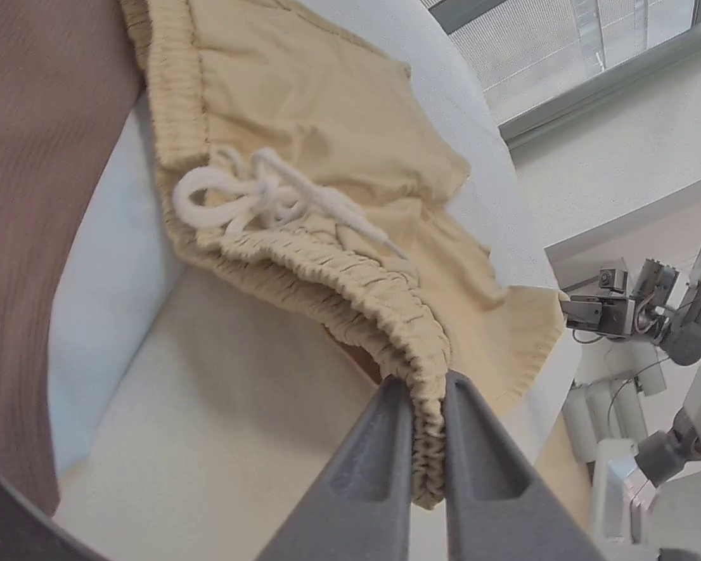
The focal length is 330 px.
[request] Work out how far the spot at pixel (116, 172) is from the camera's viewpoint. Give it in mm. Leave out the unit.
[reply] 135
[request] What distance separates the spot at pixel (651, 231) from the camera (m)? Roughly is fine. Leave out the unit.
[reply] 1.84
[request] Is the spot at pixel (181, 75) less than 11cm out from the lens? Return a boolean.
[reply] False
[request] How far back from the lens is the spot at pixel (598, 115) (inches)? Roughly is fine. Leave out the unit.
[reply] 61
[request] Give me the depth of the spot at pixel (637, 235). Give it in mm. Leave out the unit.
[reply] 1918
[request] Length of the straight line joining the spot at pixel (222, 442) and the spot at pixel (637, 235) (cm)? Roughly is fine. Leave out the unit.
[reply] 287
